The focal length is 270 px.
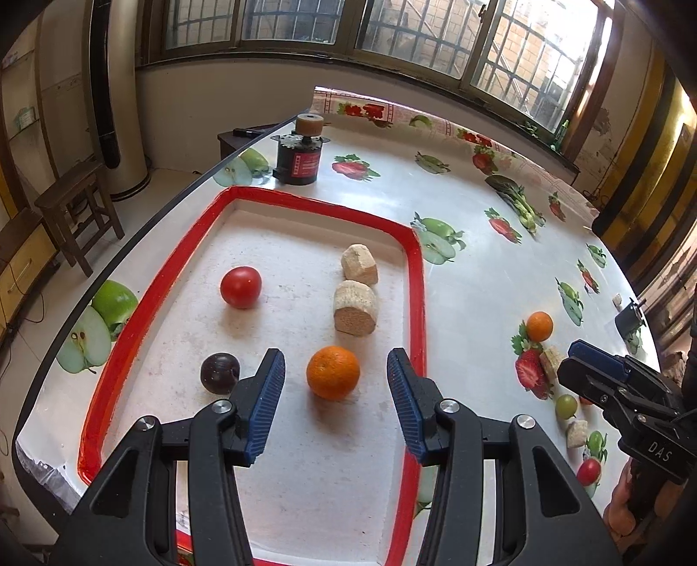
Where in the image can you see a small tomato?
(589,471)

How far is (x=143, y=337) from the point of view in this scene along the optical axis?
15.8cm

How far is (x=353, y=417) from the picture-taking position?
0.551ft

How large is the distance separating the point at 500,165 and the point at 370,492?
2.261 ft

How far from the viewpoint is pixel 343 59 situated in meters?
0.949

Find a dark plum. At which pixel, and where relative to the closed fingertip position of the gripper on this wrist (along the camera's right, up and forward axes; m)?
(220,372), offset (-0.070, -0.019, 0.018)

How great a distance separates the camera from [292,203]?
266 millimetres

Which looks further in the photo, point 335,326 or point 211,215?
point 211,215

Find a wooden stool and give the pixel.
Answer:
[76, 209]

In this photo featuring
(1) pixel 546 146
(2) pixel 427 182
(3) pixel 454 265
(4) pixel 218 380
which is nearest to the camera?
(4) pixel 218 380

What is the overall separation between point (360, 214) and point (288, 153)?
0.127m

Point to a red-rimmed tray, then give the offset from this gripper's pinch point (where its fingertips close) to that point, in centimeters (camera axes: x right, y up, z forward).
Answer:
(416, 279), offset (7.4, 4.1, 10.3)

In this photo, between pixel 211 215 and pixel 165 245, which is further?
pixel 211 215

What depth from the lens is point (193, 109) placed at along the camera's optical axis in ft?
4.024

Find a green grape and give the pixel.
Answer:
[566,405]

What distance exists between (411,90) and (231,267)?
1.266 meters

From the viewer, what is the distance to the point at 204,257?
0.748 feet

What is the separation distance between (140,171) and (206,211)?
183.4 cm

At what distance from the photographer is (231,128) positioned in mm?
1323

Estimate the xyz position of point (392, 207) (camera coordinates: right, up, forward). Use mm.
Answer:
(76, 103, 338)

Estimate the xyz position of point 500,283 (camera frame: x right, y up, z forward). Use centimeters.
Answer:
(20.5, 0.3, 28.8)

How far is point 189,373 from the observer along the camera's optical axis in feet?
0.533
